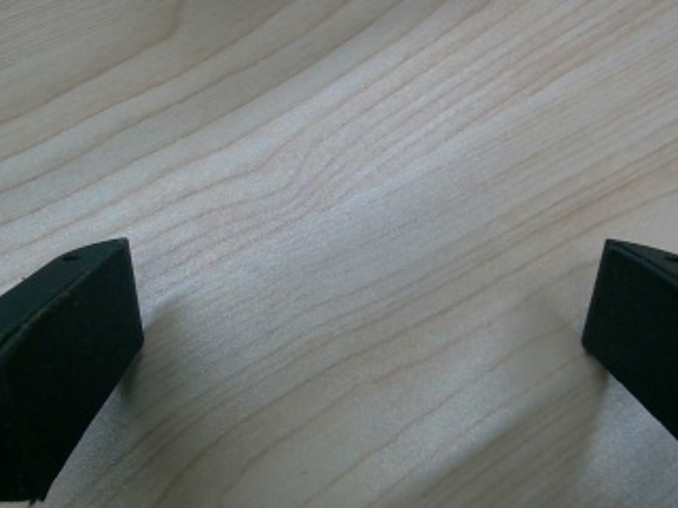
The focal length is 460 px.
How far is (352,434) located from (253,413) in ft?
0.060

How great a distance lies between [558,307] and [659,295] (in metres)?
0.025

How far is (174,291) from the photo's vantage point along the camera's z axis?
9.1 centimetres

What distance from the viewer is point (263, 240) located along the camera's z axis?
0.319ft

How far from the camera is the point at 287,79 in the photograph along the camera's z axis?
0.120 metres

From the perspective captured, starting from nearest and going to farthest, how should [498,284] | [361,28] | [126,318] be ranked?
1. [126,318]
2. [498,284]
3. [361,28]

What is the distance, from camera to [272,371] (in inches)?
3.39

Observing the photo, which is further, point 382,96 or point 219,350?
point 382,96

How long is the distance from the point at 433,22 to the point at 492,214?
0.063 meters

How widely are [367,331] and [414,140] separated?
1.91 inches

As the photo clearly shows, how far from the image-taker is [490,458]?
83mm

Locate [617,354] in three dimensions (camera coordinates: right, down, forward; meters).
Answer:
(0.048, 0.017, 0.081)

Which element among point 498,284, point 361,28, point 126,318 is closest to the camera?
point 126,318

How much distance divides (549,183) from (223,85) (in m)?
0.083

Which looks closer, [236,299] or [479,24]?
[236,299]

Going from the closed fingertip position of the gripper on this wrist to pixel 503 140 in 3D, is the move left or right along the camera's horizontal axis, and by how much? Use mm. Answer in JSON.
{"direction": "right", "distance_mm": 34}

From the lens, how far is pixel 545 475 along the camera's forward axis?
8.3 centimetres

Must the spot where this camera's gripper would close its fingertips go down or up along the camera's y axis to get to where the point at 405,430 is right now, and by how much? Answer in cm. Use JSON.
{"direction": "down", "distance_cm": 2.4}

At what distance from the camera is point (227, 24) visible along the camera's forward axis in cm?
12.6

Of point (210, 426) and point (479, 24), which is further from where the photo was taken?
point (479, 24)

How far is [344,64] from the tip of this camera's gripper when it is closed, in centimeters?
5.9

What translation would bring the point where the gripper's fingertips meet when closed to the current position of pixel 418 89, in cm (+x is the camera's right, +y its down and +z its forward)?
(1.4, -5.0, 0.5)

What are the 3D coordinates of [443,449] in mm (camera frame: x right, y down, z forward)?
(19, 35, 83)

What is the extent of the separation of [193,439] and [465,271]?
6.2cm

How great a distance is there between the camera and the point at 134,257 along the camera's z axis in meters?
0.094

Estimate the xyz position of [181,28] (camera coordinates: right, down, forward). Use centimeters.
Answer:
(-4.4, -6.3, 12.6)

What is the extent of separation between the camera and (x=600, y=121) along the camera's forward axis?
0.388 feet
